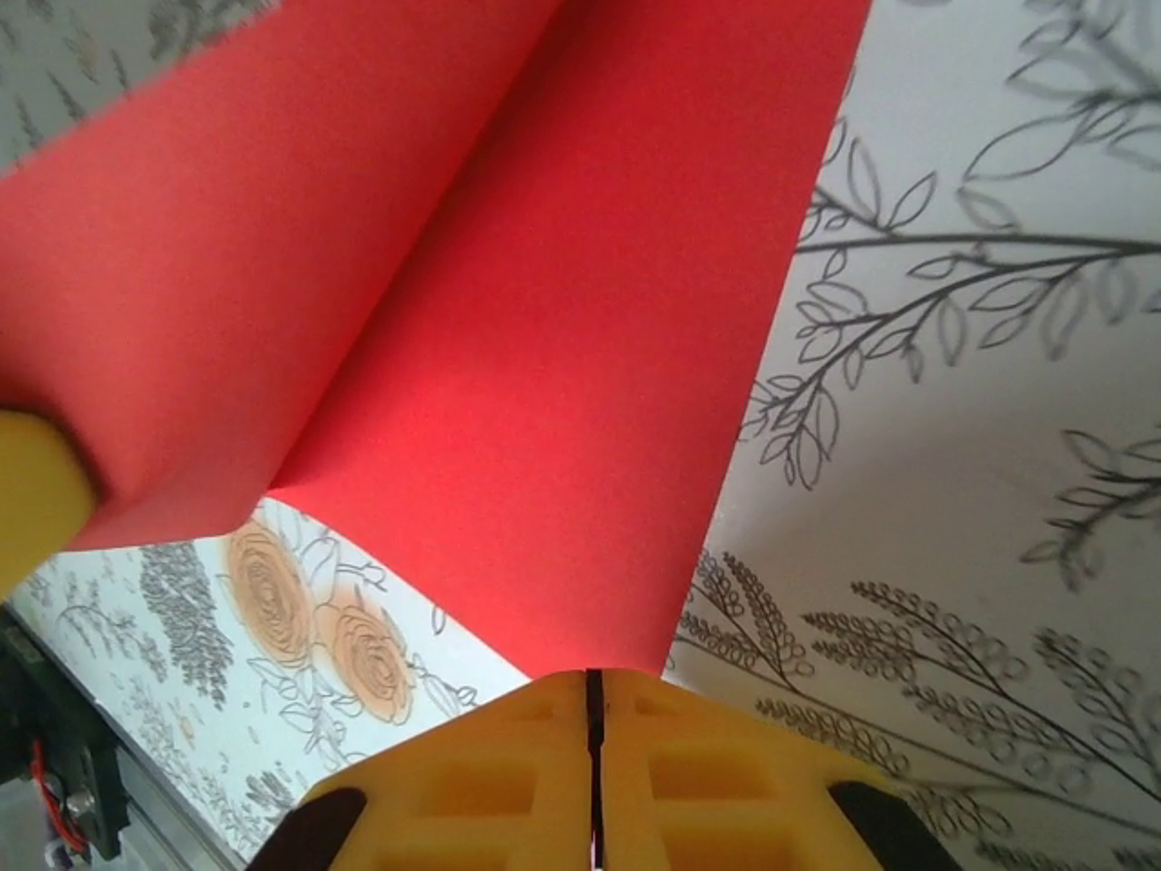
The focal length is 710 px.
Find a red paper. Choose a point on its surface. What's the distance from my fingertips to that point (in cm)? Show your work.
Where the fingertips would meet: pixel (594, 704), depth ≈ 9.3 cm
Red paper: pixel (204, 245), depth ≈ 7.4 cm
Forward = object depth − fingertip depth = 7.4 − 9.3 = -1.9 cm
Right of the fingertips ≈ -4.1 cm
Down from the fingertips ≈ -5.6 cm
Total distance = √(forward² + right² + down²) = √((-1.9)² + (-4.1)² + (-5.6)²) = 7.2 cm
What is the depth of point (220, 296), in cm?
7.9
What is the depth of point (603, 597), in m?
0.104
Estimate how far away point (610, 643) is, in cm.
10.6
